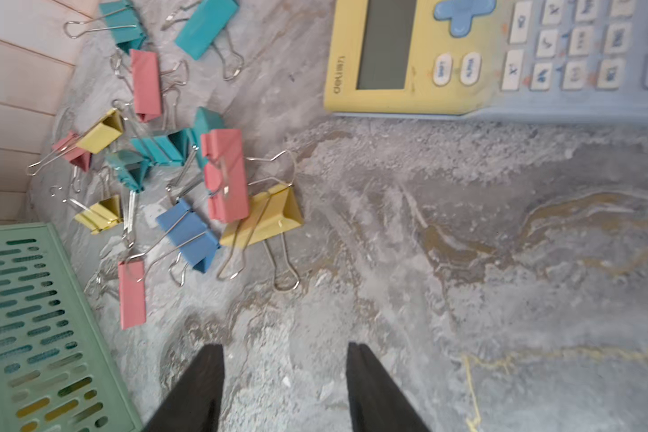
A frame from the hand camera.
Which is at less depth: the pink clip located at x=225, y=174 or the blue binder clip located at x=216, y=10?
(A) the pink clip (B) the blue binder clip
A

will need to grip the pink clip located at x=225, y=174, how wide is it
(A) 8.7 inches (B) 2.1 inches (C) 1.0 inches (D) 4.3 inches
C

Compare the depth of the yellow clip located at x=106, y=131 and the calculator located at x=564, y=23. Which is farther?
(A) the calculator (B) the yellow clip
B

